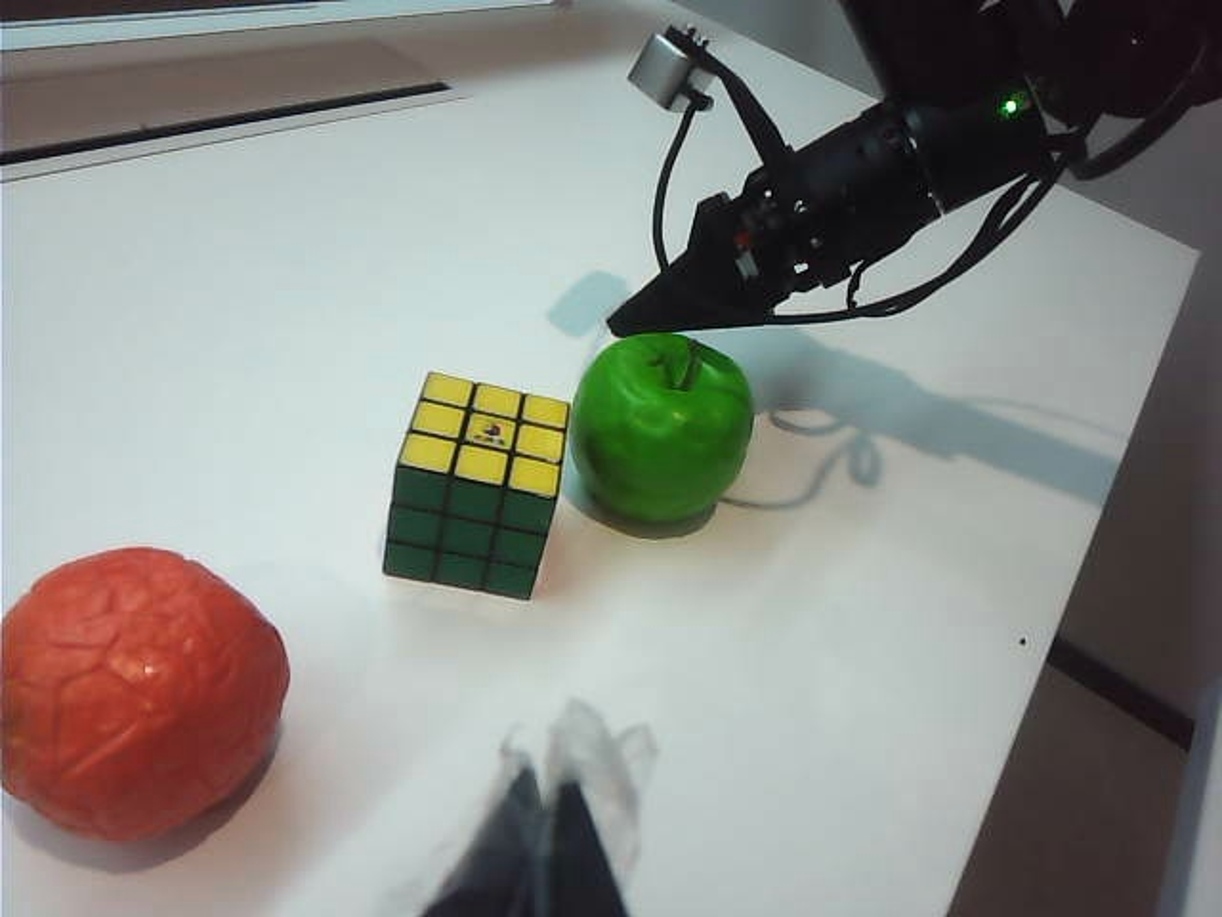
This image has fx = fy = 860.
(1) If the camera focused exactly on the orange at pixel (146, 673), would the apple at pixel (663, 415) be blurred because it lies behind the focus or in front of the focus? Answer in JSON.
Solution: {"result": "behind the focus"}
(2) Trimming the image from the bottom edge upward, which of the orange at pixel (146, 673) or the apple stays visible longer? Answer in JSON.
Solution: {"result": "the apple"}
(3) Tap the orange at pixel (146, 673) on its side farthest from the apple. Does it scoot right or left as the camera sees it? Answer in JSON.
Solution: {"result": "right"}
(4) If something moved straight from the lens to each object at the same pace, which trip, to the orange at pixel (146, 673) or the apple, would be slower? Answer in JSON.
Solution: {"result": "the apple"}
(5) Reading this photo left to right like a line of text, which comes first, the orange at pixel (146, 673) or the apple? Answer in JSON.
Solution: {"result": "the orange"}
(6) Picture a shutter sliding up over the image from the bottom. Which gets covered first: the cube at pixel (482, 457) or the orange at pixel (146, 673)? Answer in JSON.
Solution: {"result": "the orange"}
